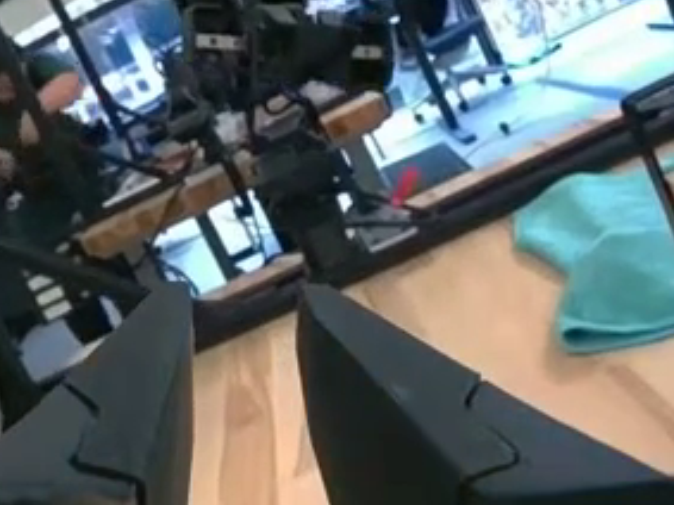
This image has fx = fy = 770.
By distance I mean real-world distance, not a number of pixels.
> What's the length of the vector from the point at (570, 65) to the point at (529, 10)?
42.7 cm
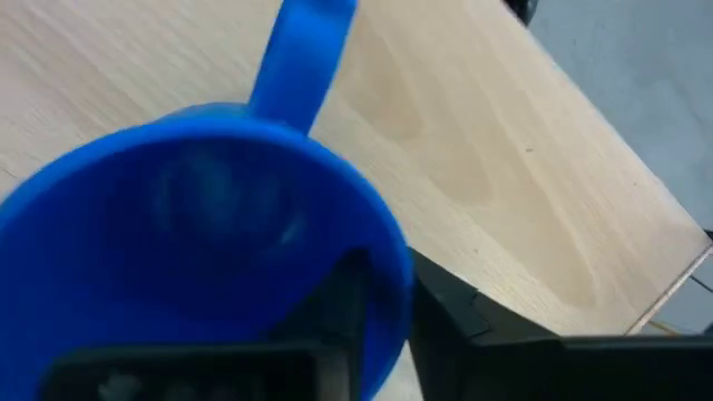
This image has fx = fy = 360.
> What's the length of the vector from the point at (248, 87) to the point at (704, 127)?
181.5 cm
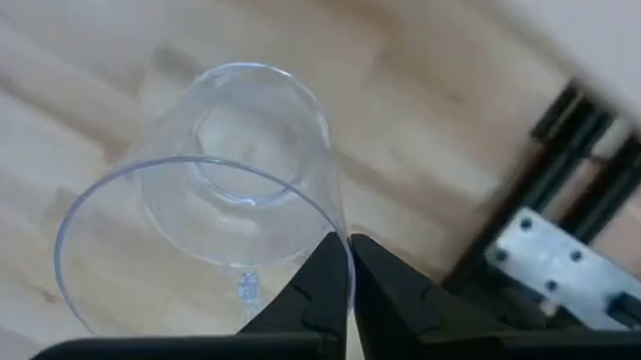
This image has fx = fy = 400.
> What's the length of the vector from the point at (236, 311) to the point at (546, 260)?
25.1 cm
